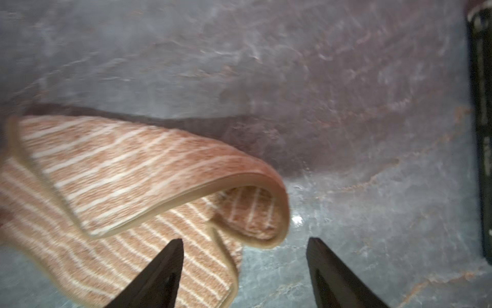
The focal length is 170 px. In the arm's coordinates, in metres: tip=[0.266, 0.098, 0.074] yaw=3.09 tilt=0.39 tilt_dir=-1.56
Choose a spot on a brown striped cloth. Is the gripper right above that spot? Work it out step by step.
Brown striped cloth: pixel (110, 187)
Where the gripper would land: (245, 222)
Offset right in the picture: about -0.129 m
Offset up in the picture: about 0.011 m
Picture right, in the arm's axes = (cos(yaw), sin(yaw)) = (cos(3.09), sin(3.09)) = (-0.999, 0.052)
Picture up, in the arm's axes = (-sin(yaw), cos(yaw)) = (-0.052, -0.999)
Move = offset right * picture right + offset up * picture up = -0.129 * (-0.999, 0.052) + 0.011 * (-0.052, -0.999) = (0.128, -0.018) m
Goal = tip + move = (0.266, 0.098) + (0.128, -0.018) = (0.394, 0.080) m
Length of the move = sqrt(0.128^2 + (-0.018)^2) = 0.129 m
Lined up (within 0.02 m)? 0.129 >= 0.02, so no
